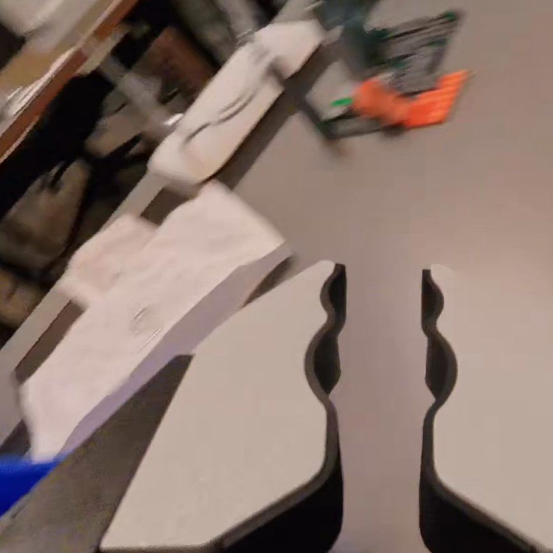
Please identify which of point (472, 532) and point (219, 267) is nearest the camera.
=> point (472, 532)
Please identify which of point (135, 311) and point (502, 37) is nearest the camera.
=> point (502, 37)
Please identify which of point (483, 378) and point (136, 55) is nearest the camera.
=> point (483, 378)
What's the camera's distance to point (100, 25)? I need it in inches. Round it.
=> 64in
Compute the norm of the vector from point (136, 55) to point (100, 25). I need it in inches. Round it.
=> 5in
